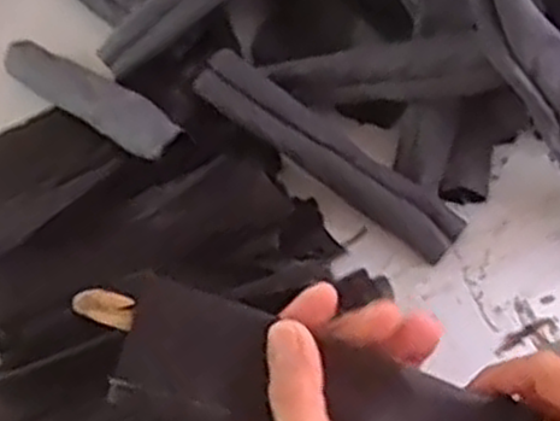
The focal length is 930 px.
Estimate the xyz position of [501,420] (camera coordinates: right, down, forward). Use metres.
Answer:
(0.097, 0.092, 0.395)

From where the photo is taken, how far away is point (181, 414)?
14.92 inches

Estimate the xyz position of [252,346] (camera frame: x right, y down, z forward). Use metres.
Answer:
(-0.011, 0.056, 0.383)

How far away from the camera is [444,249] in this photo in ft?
1.876

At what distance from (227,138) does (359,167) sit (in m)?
0.088

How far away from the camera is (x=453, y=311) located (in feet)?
1.869

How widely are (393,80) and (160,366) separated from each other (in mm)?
278

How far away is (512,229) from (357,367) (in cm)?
23.1

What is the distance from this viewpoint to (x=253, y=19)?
61.9cm

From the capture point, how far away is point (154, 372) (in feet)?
1.245

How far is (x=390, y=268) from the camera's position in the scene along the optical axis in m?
0.583

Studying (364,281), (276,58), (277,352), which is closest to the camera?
(277,352)

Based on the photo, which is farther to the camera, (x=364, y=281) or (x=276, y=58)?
(x=276, y=58)

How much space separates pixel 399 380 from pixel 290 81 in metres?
0.258

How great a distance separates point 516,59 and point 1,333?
1.141 ft

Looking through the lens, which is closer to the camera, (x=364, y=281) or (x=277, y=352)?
(x=277, y=352)

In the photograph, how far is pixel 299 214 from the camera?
0.598 metres

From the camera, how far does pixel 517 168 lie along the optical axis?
1.963ft

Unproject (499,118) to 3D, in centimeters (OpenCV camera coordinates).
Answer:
(14.3, -6.0, 59.3)

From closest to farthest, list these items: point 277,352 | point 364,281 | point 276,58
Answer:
point 277,352 → point 364,281 → point 276,58

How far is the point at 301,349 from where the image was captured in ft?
1.228

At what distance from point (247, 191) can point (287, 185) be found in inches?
1.25
